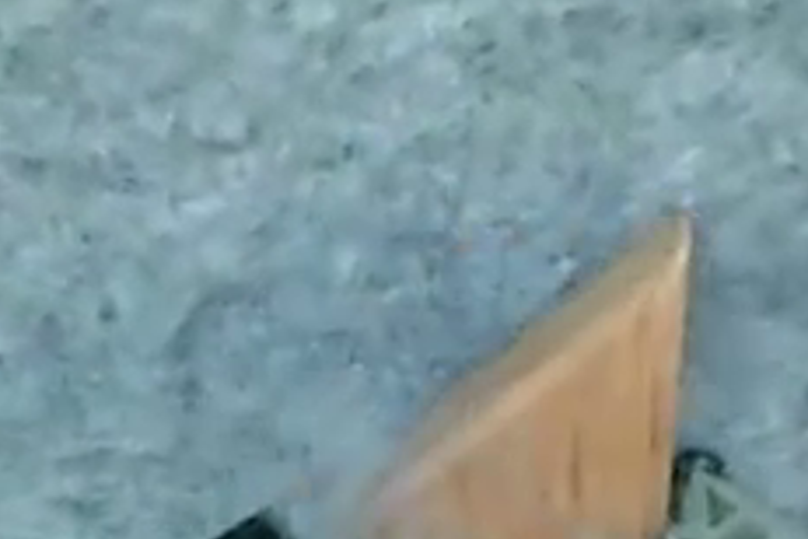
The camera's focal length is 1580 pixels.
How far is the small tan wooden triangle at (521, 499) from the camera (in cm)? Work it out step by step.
Physical size ≈ 2.1 cm
Edges: (370, 489), (667, 509)
Size in pixels = √((667 − 370)² + (509 − 489)²) = 298 px
Depth = focal length × physical size / size in pixels = 1580 × 2.1 / 298 = 11.1 cm
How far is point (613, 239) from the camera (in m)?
0.11
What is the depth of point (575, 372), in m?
0.10
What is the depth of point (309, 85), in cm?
10.6
